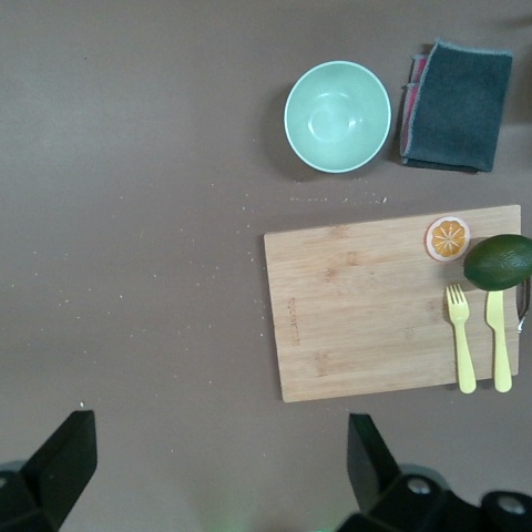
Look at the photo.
Q1. Would a move to the left bring the gripper in line with the wooden cutting board located at column 364, row 326?
[A] Yes [B] No
A1. [B]

Q2. Going by the picture from the wrist, should the gripper shift up or shift down to point at the green bowl located at column 338, row 113?
[A] up [B] down
A2. [A]

Q3. Would the hand remain short of the wooden cutting board located at column 364, row 326 following a 0.3 m forward move along its axis?
[A] Yes [B] No
A3. [A]

Q4. By how much, and which way, is the green bowl located at column 338, row 113 off to the side of the gripper?
[A] 0.12 m to the right [B] 0.12 m to the left
A4. [A]

Q5. How far does the hand need to go straight ahead to be even with the green bowl located at column 338, row 113?
[A] 0.37 m [B] 0.59 m
A5. [A]

